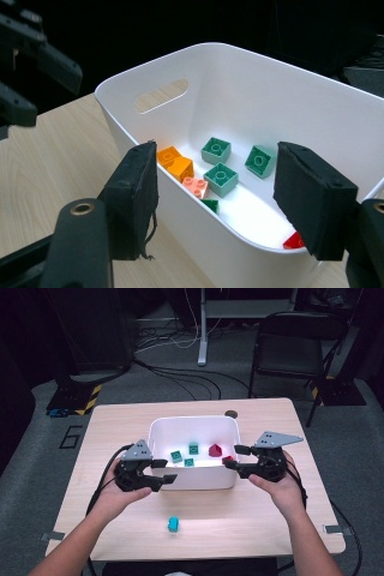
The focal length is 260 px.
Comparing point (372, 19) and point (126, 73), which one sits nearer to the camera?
point (126, 73)

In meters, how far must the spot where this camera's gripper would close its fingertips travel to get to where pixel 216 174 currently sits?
0.220

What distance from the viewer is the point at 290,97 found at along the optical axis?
0.949 feet

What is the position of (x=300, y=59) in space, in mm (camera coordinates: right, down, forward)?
(687, -535, 1635)

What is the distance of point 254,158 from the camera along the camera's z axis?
347 millimetres

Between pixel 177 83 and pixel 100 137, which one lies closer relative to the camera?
pixel 100 137

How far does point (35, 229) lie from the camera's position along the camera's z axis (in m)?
0.325

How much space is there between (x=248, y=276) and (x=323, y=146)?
180 mm

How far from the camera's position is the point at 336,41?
1.470 metres

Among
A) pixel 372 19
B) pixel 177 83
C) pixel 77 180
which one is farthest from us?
pixel 372 19

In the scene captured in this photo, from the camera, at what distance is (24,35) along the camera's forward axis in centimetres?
19.9

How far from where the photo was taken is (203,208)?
153 mm

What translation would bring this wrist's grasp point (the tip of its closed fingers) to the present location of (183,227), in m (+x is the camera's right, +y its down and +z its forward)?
(-0.017, 0.066, 0.113)

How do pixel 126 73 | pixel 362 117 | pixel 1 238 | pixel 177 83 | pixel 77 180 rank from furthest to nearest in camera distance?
pixel 177 83, pixel 77 180, pixel 1 238, pixel 126 73, pixel 362 117

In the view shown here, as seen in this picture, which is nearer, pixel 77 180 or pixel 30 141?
pixel 77 180

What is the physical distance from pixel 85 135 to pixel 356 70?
6.267ft

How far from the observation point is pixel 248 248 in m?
0.136

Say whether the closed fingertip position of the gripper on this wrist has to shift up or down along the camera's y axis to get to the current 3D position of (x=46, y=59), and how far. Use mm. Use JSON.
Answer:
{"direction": "up", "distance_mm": 74}

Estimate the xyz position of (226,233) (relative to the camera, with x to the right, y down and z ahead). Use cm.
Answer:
(1.9, 4.9, 14.4)

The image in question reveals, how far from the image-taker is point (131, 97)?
12.37 inches

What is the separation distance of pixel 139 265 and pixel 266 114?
0.756 feet

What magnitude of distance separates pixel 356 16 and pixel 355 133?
66.01 inches

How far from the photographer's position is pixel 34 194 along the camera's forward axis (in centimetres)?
36.8

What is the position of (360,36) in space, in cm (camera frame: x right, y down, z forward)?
(110.0, -70.1, 167.6)

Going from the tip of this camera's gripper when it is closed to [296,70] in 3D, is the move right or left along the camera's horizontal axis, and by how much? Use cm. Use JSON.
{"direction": "right", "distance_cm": 9.9}

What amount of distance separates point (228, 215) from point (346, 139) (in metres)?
0.150

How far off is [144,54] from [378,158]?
1.054m
